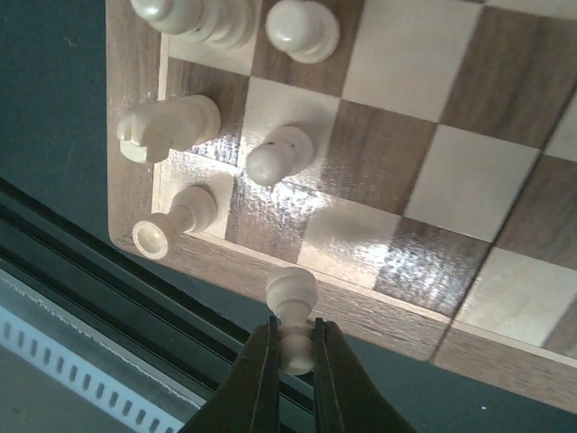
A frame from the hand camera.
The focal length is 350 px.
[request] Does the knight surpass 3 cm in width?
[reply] Nope.
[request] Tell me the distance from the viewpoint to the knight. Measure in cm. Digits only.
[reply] 9.5
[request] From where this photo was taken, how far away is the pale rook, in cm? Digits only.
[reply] 11.1
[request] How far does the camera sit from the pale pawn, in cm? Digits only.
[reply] 9.1
